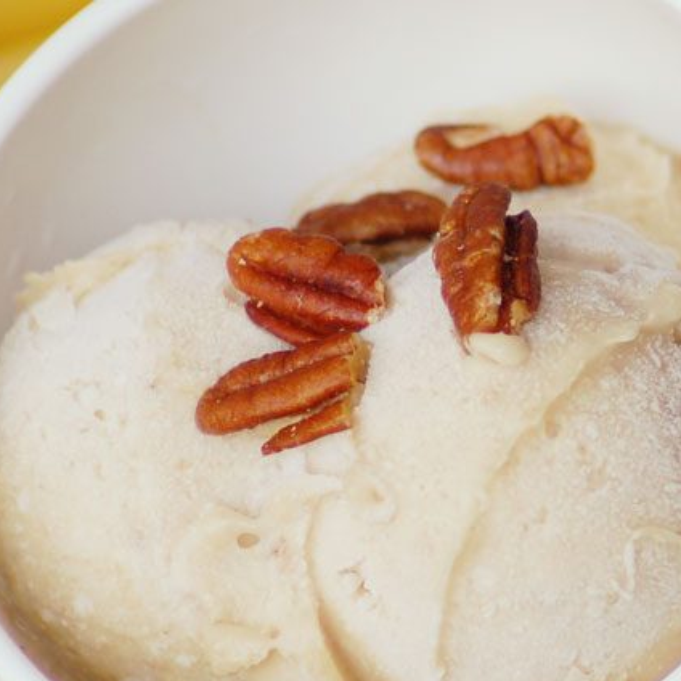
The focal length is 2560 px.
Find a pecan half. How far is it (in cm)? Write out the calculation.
Location: (508, 153)
Edges: (415, 153), (593, 154)
Size in the image = sqrt((593 - 415)^2 + (154 - 153)^2) = 178 px
Real size: about 2.4 cm
Depth = focal length * real size / size in the image = 2560 * 2.4 / 178 = 34.5 cm
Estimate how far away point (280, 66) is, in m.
0.36
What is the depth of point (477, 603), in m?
0.30
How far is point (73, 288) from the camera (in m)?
0.34
